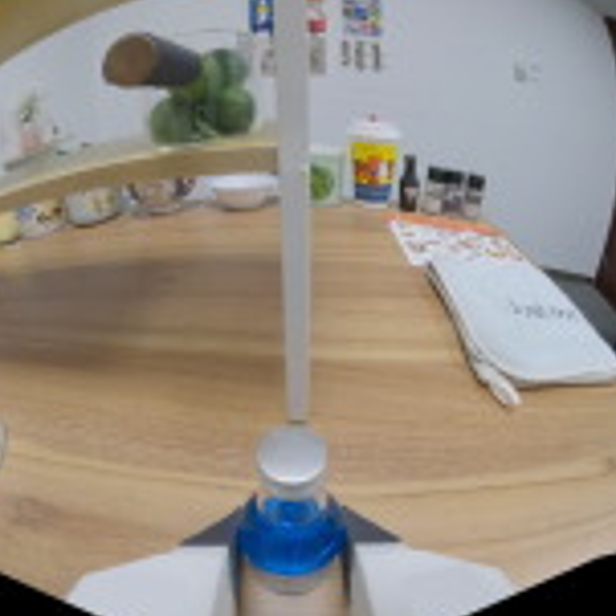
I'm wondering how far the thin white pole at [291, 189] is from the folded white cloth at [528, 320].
around 26.7 cm
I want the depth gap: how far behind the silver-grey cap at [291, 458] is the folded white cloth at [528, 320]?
around 20.1 cm
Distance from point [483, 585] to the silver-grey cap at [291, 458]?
around 6.3 cm
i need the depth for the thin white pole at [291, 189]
around 13.2 cm
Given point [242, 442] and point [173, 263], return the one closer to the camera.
point [242, 442]
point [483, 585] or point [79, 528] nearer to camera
point [483, 585]
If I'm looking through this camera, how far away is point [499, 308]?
around 29.9 cm
